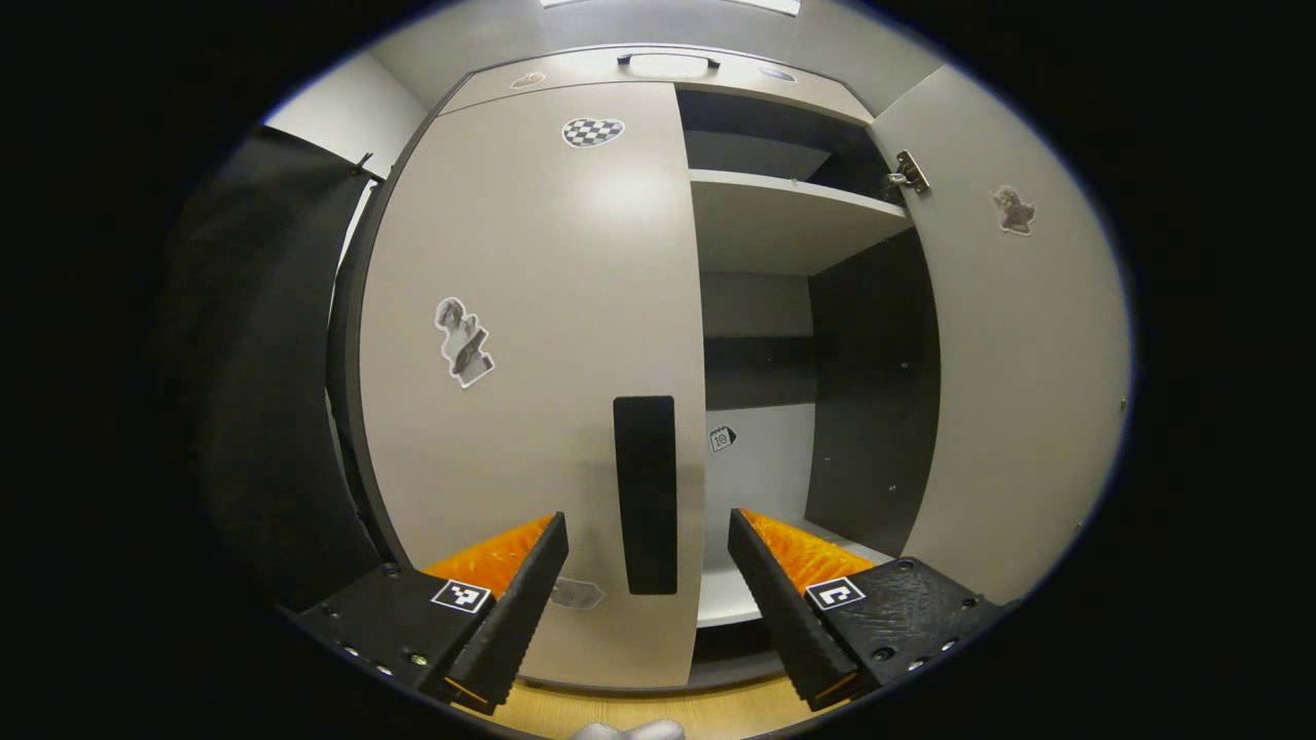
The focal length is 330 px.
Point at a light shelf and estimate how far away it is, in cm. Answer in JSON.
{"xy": [792, 217], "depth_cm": 25.8}
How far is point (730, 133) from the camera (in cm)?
27.7
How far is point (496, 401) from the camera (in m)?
0.188
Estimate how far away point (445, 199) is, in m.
0.181
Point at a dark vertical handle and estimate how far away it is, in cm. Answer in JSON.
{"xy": [646, 493], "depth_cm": 17.4}
